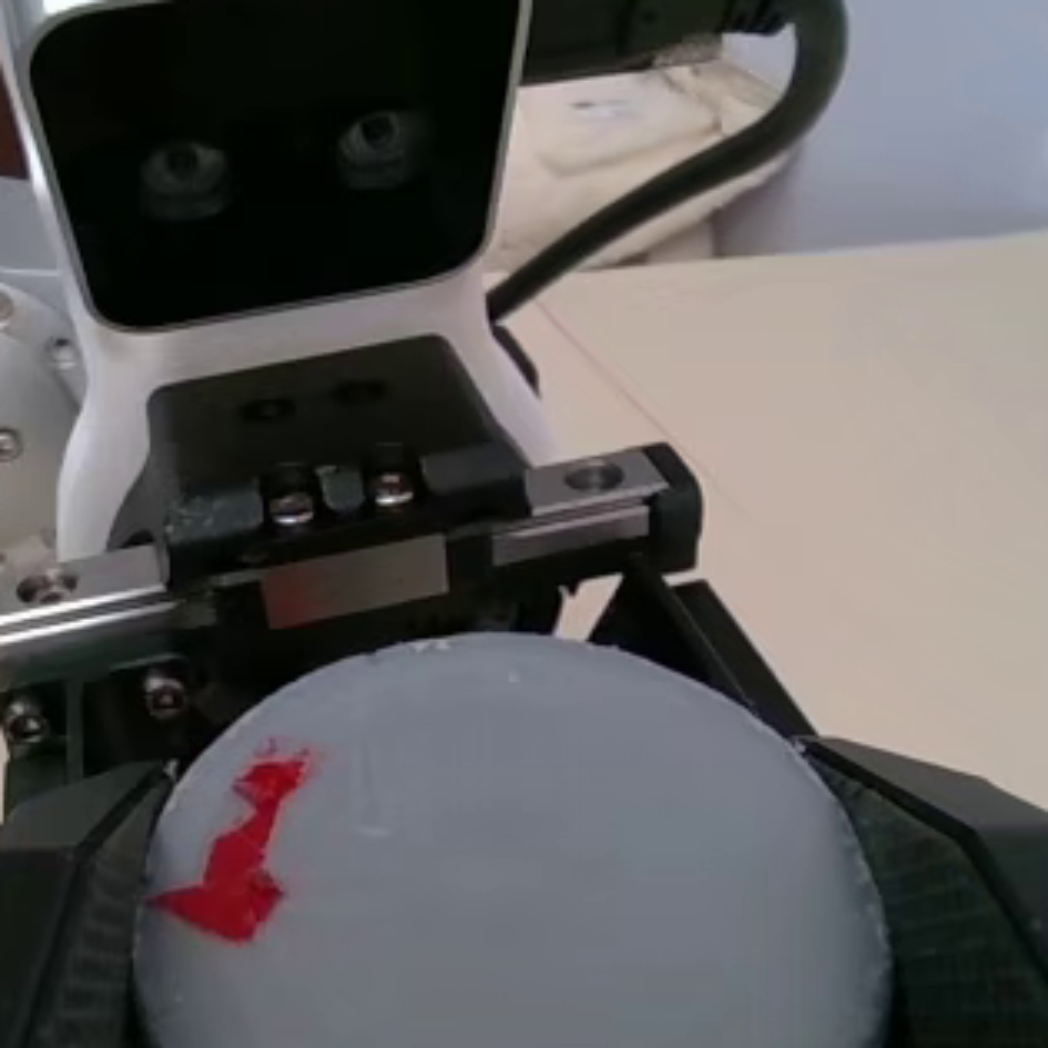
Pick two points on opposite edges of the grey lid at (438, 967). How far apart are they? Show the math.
Actual size ≈ 4.3 cm
Edge pixels: (145, 922), (875, 1034)
Size in the image = √((875 − 145)² + (1034 − 922)²) = 739 px
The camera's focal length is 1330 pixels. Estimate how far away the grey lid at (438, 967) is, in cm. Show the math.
Distance = focal length × actual size ÷ size in the image = 1330 × 4.3 ÷ 739 = 7.7 cm
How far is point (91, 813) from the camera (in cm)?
8.3
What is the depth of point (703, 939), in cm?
7.9
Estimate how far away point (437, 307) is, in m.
0.142
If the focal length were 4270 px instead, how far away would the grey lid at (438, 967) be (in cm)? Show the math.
Distance = focal length × actual size ÷ size in the image = 4270 × 4.3 ÷ 739 = 24.8 cm
